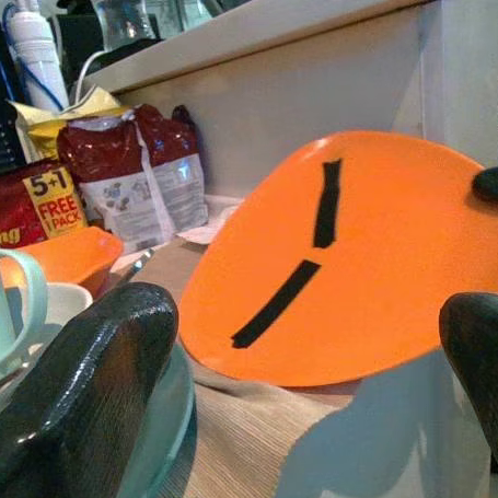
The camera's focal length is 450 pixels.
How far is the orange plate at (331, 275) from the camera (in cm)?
28.5
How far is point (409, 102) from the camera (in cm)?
36.2
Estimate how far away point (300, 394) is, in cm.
24.1
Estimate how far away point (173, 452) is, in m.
0.178
